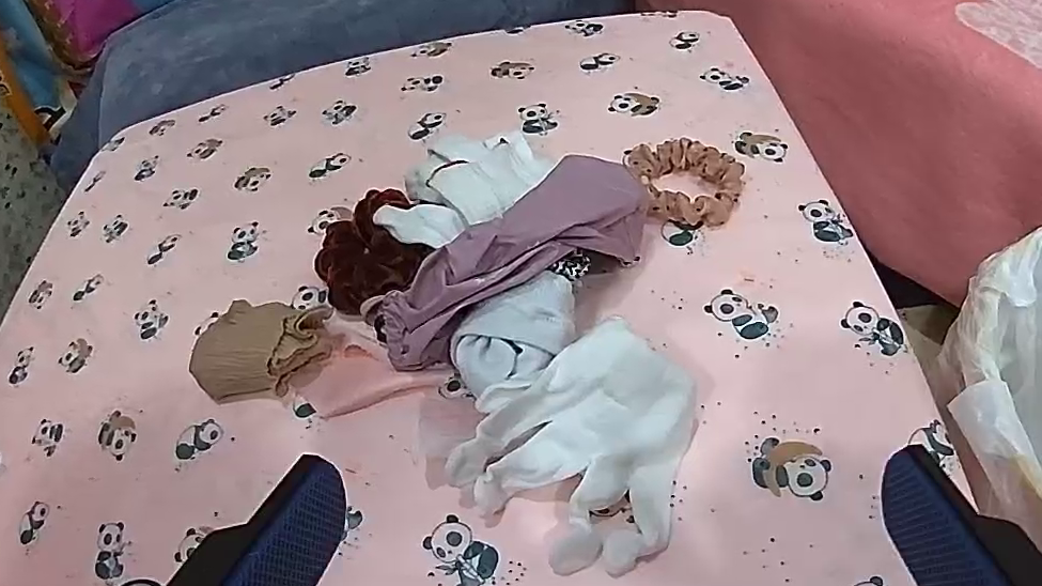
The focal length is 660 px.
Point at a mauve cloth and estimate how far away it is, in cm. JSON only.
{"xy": [590, 205], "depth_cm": 30.6}
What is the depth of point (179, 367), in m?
0.34
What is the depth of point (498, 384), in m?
0.27
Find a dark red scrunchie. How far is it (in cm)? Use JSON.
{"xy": [359, 258], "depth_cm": 34.5}
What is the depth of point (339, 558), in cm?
25.7
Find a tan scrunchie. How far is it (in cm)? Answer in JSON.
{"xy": [680, 156], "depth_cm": 40.7}
